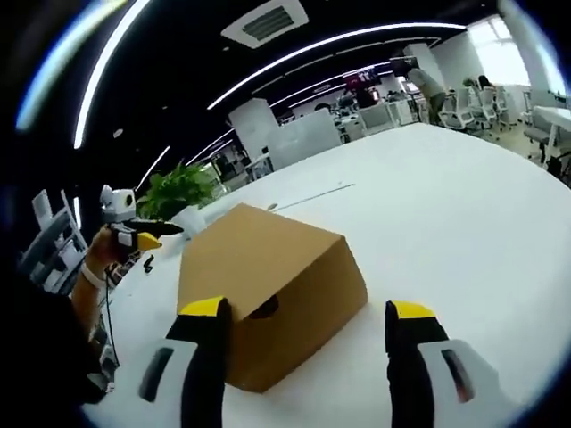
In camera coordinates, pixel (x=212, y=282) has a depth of 15.8 cm.
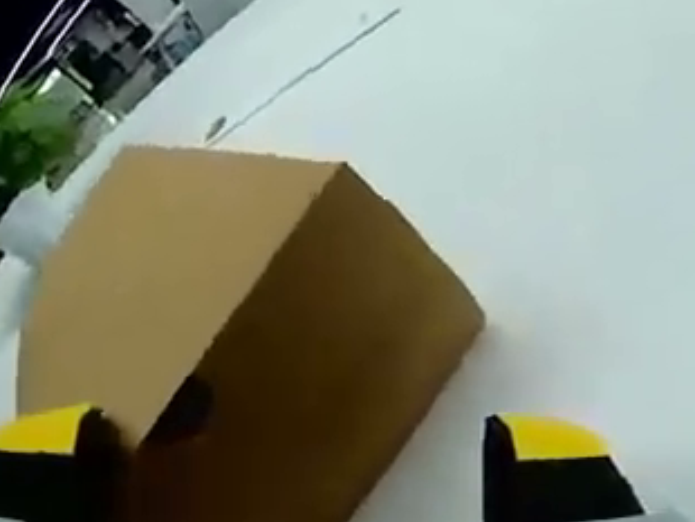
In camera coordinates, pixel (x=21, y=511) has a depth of 6.0 cm.
